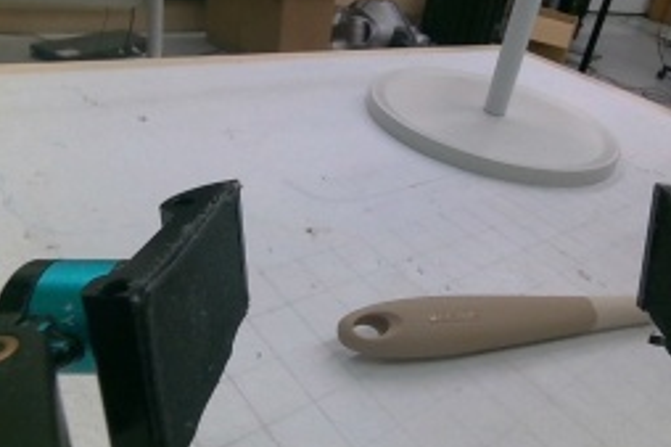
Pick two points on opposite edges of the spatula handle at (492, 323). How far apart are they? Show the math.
Physical span ≈ 2.1 cm
Edges: (492, 298), (493, 351)
Apparent span = sqrt((493 - 492)^2 + (351 - 298)^2) = 53 px
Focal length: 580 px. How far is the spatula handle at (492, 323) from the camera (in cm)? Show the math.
Depth = focal length * physical span / apparent span = 580 * 2.1 / 53 = 23.0 cm
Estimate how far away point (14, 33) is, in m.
2.265
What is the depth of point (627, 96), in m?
0.653
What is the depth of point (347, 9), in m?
2.693
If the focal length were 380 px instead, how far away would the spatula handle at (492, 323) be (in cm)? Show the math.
Depth = focal length * physical span / apparent span = 380 * 2.1 / 53 = 15.1 cm
